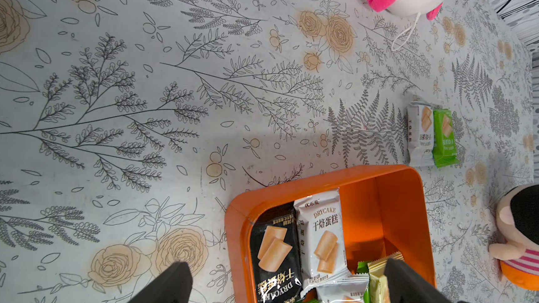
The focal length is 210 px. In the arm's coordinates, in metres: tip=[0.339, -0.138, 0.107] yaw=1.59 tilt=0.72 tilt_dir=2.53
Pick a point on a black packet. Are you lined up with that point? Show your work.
Black packet: pixel (279, 285)
Going straight down, the gripper lands at: (255, 243)
Gap right in the picture ≈ 0.029 m
Gap up in the picture ≈ -0.040 m
Picture right, in the arm's axes = (cos(yaw), sin(yaw)) = (cos(1.59), sin(1.59)) = (-0.019, 1.000)
Picture up, in the arm's axes = (-sin(yaw), cos(yaw)) = (-1.000, -0.019)
Move = gap right × picture right + gap up × picture up = 0.029 × (-0.019, 1.000) + (-0.040) × (-1.000, -0.019) = (0.039, 0.030) m
New position = tip + move = (0.339, -0.138) + (0.039, 0.030) = (0.378, -0.108) m
Distance to move = √(0.039² + 0.030²) = 0.049 m
Lined up (within 0.02 m)? 0.049 ≥ 0.02, so no
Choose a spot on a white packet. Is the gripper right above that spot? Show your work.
White packet: pixel (318, 208)
Going straight down, the gripper lands at: (255, 243)
Gap right in the picture ≈ 0.066 m
Gap up in the picture ≈ 0.012 m
Picture right, in the arm's axes = (cos(yaw), sin(yaw)) = (cos(1.59), sin(1.59)) = (-0.019, 1.000)
Picture up, in the arm's axes = (-sin(yaw), cos(yaw)) = (-1.000, -0.019)
Move = gap right × picture right + gap up × picture up = 0.066 × (-0.019, 1.000) + 0.012 × (-1.000, -0.019) = (-0.013, 0.066) m
New position = tip + move = (0.339, -0.138) + (-0.013, 0.066) = (0.326, -0.072) m
Distance to move = √((-0.013)² + 0.066²) = 0.067 m
Lined up (within 0.02 m)? 0.067 ≥ 0.02, so no
